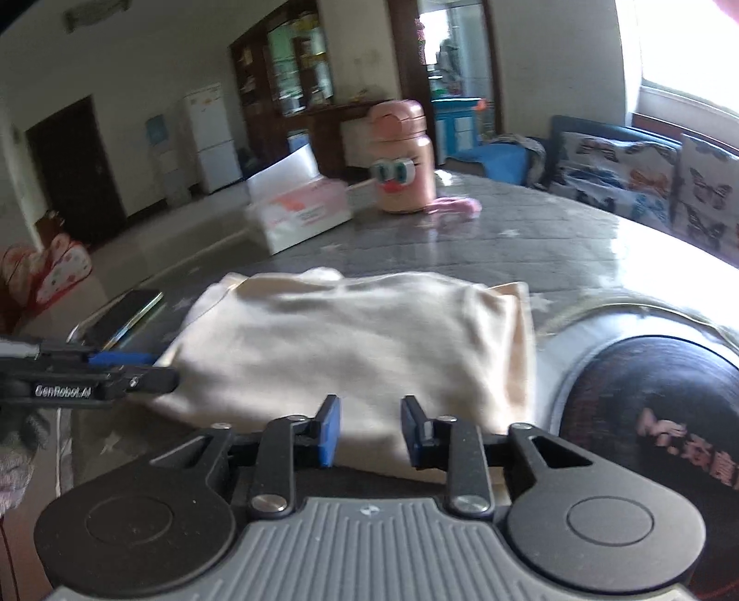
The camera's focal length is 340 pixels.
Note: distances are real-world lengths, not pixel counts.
So how far is the spot at (251, 290) from the spot at (126, 190)? Use a full sentence.
distance from the spot at (251, 290) to the spot at (126, 190) is roughly 474.3 centimetres
depth from camera for the dark round plate
Use a full sentence.
Measured from the camera, the dark round plate is 16.0 centimetres away.
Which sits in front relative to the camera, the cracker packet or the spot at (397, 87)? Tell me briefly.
I can't spot any cracker packet.
Quick one: depth of the spot at (590, 254)? Use a full sentence.
The z-distance from the camera to the spot at (590, 254) is 31.3 centimetres.
